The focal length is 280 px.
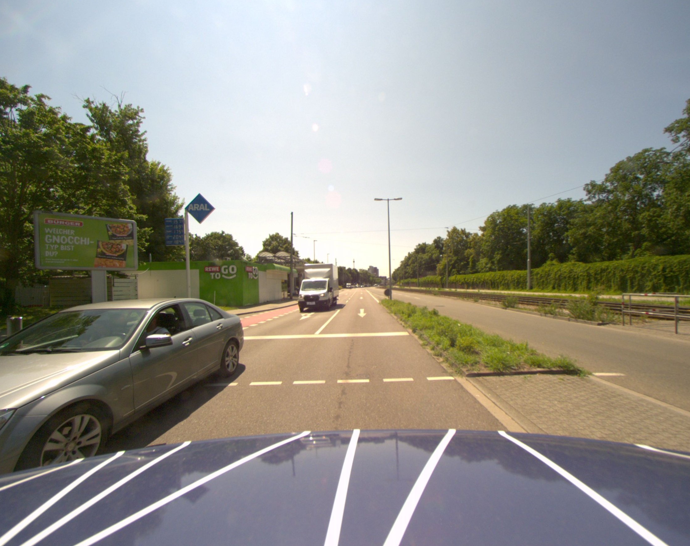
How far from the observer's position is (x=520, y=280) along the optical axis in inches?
1440

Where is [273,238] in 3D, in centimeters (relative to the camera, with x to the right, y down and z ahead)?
(-1934, -940, 7922)

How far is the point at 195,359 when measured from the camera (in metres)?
4.01

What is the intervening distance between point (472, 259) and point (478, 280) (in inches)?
372

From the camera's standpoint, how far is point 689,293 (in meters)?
17.5

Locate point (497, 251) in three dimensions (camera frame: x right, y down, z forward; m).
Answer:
(26.00, -3.61, 46.98)

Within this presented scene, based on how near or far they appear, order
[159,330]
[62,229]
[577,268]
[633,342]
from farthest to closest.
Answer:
[577,268]
[62,229]
[633,342]
[159,330]

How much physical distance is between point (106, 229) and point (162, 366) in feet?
55.6

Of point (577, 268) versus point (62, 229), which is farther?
point (577, 268)

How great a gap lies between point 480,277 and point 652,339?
145 feet

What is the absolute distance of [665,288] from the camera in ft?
62.1

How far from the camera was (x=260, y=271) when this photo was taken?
89.0 ft

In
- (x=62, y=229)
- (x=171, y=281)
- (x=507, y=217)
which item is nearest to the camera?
(x=62, y=229)

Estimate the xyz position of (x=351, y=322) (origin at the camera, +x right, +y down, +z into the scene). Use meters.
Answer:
(0.34, 2.22, 12.38)

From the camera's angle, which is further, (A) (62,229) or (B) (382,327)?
(A) (62,229)

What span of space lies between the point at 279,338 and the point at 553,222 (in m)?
47.2

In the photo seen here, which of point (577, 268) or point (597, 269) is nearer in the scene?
point (597, 269)

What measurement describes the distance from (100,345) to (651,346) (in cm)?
1121

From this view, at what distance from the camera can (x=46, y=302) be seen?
81.6 feet

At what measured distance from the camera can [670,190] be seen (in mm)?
26473

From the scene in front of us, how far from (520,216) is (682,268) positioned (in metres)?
36.1

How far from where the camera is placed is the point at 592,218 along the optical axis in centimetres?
3041

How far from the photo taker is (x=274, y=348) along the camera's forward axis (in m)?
7.85
